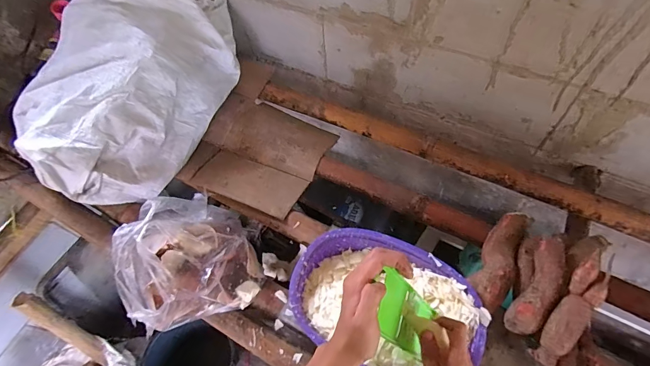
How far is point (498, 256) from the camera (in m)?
0.615
